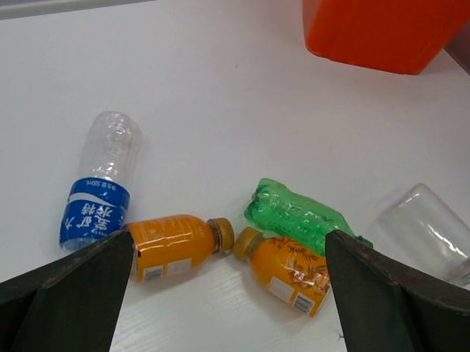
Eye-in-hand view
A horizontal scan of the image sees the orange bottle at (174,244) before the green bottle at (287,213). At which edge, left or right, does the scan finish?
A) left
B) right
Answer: B
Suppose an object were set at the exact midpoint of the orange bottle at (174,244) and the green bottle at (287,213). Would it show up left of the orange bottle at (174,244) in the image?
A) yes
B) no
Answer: B
